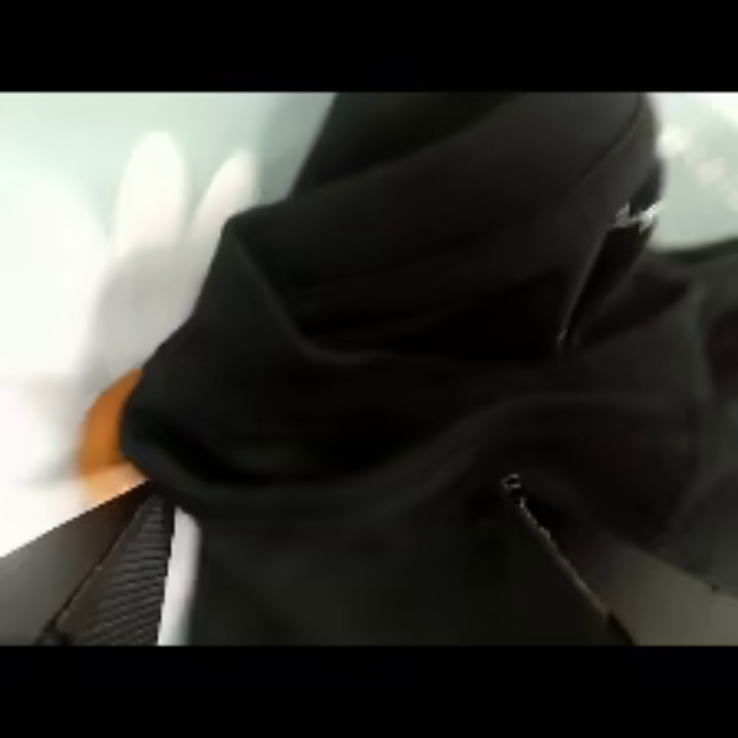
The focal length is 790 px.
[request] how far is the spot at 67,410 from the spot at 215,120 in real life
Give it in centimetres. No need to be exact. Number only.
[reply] 6
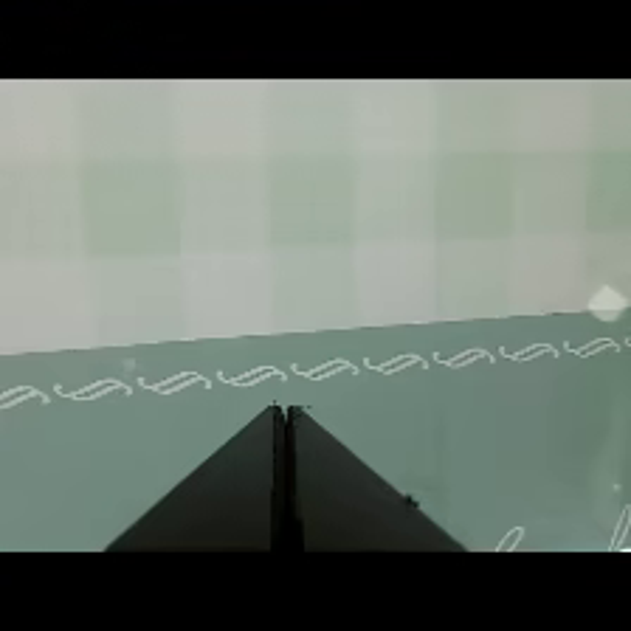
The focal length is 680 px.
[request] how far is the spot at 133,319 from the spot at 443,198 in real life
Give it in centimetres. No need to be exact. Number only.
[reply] 15
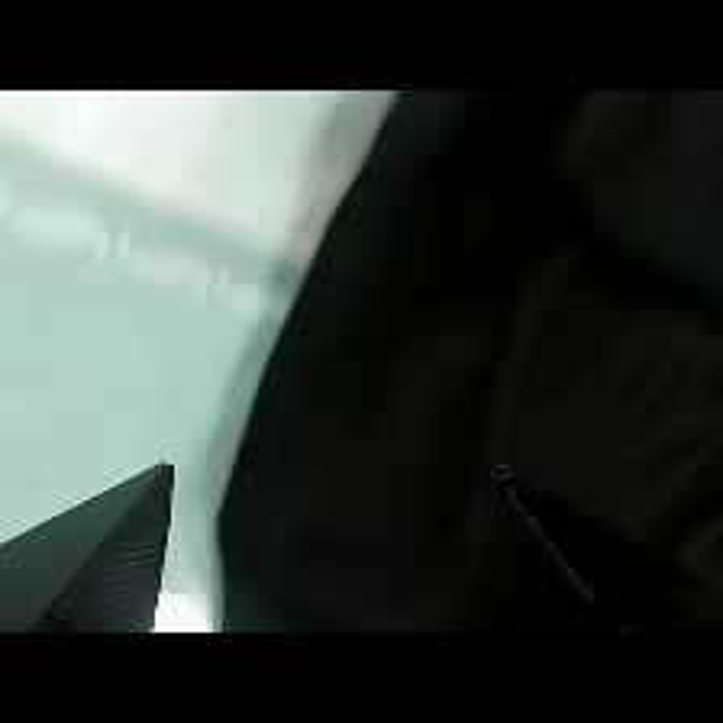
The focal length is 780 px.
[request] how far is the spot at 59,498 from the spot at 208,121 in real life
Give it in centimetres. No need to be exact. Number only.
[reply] 13
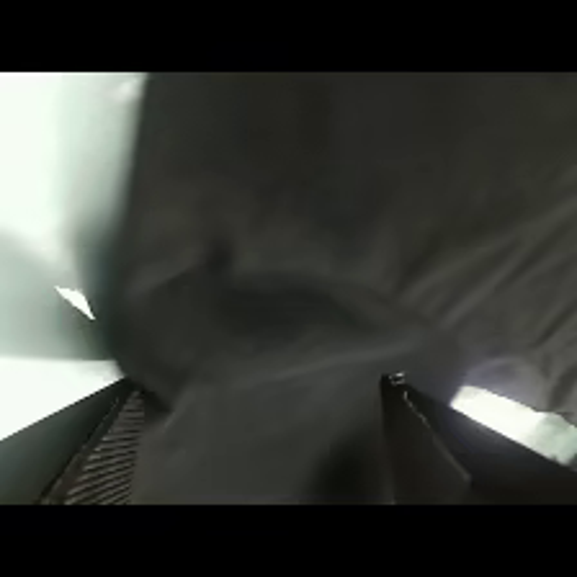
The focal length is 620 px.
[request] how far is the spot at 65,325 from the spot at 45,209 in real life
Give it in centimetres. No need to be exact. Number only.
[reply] 3
